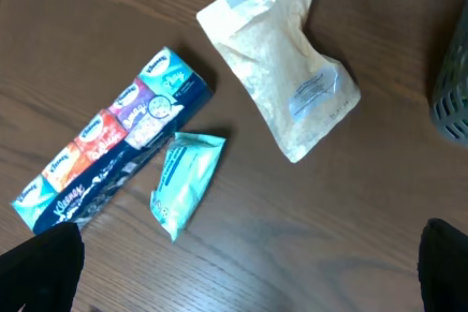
Q: Ignoring left-right and up-down, how far ahead of the fingers along the tool axis is the colourful tissue pack at x=130, y=129?
Options: 60.1 cm | 28.5 cm | 6.4 cm | 13.5 cm
A: 28.5 cm
Q: How far are the tips of the gripper jaws from the beige pouch at x=300, y=85?
Options: 6.6 cm | 32.1 cm | 11.2 cm | 19.0 cm
A: 32.1 cm
Q: Relative to where the hand is now, is the teal packet at x=194, y=150 left or right?
Options: left | right
A: left
Q: Does the colourful tissue pack at x=130, y=129 appear on the left or right relative to the tool tip?
Options: right | left
A: left
Q: The teal packet at x=194, y=150: how far in front of the fingers, along the direction the hand points?
Options: 26.9 cm | 83.5 cm | 47.4 cm | 15.3 cm
A: 26.9 cm
